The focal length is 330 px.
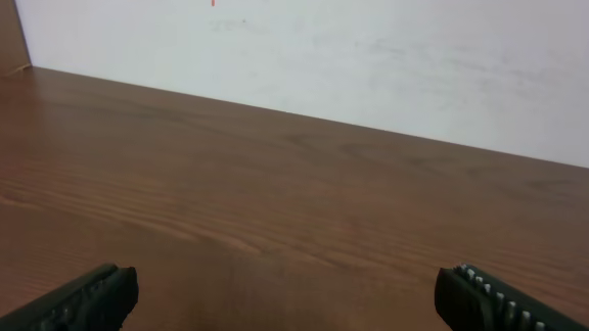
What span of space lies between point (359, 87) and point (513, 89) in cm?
25.6

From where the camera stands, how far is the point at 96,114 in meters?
0.503

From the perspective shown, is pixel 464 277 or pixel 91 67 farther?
pixel 91 67

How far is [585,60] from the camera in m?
0.529

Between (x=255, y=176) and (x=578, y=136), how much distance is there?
57.9cm

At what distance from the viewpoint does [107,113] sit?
1.679ft

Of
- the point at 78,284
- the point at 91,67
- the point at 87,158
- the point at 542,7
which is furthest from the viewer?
the point at 91,67

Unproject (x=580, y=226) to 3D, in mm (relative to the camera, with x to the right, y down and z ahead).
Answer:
(385, 82, 450)

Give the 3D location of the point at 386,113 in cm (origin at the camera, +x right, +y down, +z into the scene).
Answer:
(16.5, -9.3, 60.3)

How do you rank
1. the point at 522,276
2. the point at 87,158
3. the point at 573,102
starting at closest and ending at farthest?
1. the point at 522,276
2. the point at 87,158
3. the point at 573,102

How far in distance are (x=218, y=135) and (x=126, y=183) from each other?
0.164 meters

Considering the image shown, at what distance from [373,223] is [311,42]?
0.325 m

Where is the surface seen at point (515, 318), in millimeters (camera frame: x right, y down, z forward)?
(46, 32, 69)

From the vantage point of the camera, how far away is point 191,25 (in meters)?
0.557

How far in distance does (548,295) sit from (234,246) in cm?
31.8

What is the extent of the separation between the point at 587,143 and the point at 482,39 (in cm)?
28.4

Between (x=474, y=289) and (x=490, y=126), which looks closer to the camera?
(x=474, y=289)

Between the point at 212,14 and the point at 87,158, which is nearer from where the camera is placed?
the point at 87,158

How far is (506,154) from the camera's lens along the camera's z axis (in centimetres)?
61.2

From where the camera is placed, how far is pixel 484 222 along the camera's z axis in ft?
1.390

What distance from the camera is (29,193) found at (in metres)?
0.339

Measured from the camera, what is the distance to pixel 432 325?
0.930ft

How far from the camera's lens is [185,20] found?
1.817 ft
